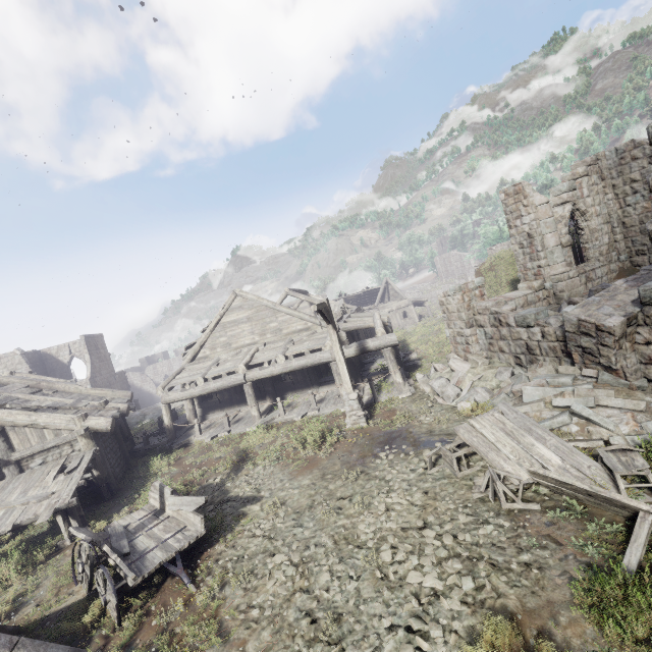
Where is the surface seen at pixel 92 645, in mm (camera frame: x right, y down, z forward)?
(-4191, 5725, 5844)

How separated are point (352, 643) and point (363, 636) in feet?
0.55

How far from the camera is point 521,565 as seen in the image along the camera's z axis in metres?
5.01

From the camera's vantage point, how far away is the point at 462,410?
10445 mm

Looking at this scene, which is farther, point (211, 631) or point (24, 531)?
point (24, 531)

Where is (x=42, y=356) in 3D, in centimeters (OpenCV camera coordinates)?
(-2834, 300, 3256)

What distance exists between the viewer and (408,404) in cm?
1262

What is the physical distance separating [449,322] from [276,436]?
8468 mm

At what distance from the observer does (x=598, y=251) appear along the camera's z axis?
15.5m

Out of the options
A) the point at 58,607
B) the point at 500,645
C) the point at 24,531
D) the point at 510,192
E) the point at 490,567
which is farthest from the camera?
the point at 510,192

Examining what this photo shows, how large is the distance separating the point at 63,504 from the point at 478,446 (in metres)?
11.6

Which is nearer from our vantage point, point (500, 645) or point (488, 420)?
point (500, 645)

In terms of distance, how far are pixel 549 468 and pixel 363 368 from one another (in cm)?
1239

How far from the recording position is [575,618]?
4.12 m

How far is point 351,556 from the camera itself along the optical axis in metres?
6.12

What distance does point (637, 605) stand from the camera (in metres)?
3.75

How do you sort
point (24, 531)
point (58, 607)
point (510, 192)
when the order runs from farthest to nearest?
point (510, 192) > point (24, 531) > point (58, 607)

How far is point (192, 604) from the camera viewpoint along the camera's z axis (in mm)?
6098

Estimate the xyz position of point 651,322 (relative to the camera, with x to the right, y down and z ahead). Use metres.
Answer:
(7.46, -0.08, 7.47)

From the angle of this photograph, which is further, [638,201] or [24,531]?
[638,201]

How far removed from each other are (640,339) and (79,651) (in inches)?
516

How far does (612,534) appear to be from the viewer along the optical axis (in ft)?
16.4

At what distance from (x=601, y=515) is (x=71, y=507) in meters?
13.1
